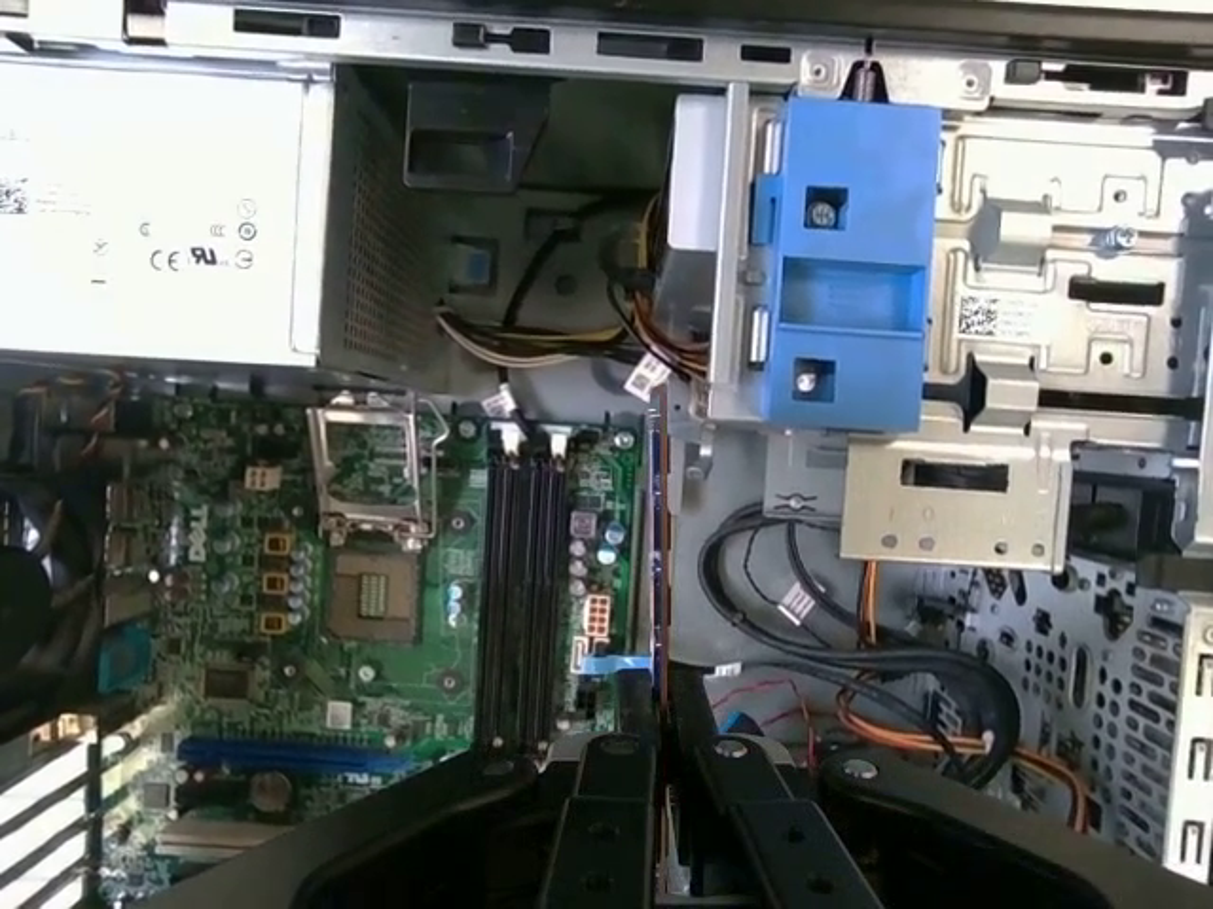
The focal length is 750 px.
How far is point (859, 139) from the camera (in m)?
0.18
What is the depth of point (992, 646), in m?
0.31
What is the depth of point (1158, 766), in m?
0.21
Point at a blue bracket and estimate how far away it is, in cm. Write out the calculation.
Location: (842, 267)
Edges: (830, 429), (850, 102)
Size in pixels = √((850 - 830)² + (429 - 102)²) = 328 px
Physical size ≈ 8.1 cm
Distance from the camera = focal length × physical size / size in pixels = 750 × 8.1 / 328 = 18.5 cm
